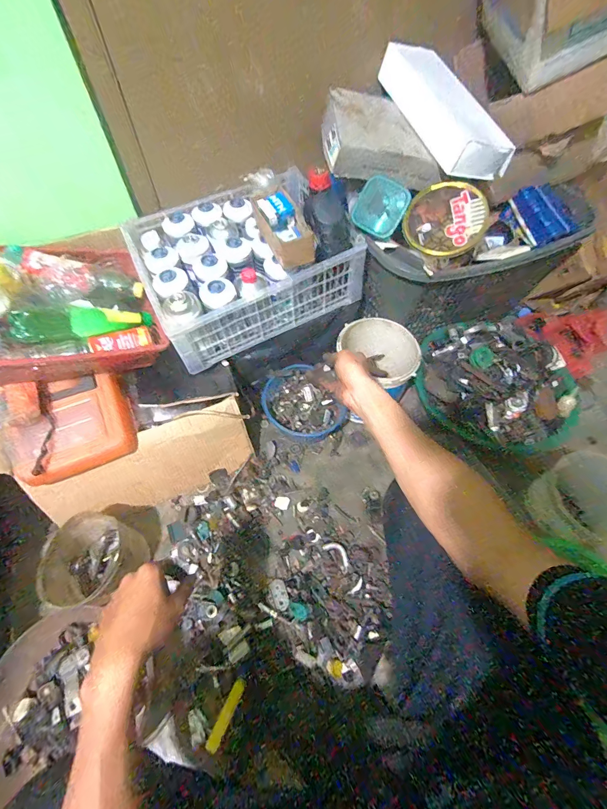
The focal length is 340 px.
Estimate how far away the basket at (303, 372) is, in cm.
85.6
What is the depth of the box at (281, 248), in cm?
64.3
